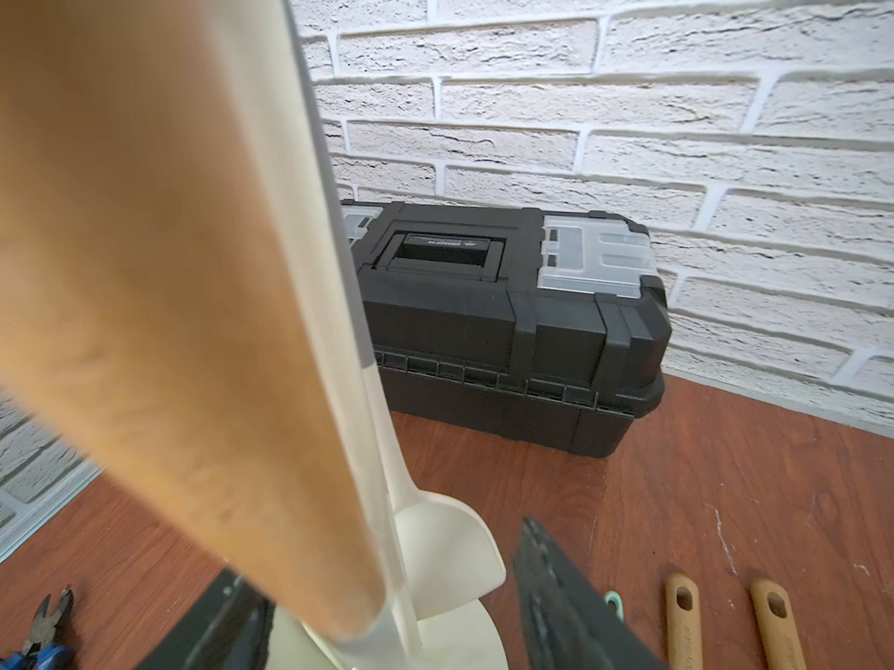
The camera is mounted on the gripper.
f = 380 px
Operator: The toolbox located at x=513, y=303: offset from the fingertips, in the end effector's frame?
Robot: It's 9.3 centimeters right, 3.5 centimeters down and 23.1 centimeters forward.
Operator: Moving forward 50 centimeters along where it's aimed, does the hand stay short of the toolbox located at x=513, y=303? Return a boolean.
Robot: false
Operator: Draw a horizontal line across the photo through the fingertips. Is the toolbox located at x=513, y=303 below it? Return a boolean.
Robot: False.
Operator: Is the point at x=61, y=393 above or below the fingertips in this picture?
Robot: The point at x=61, y=393 appears above the fingertips in the picture.
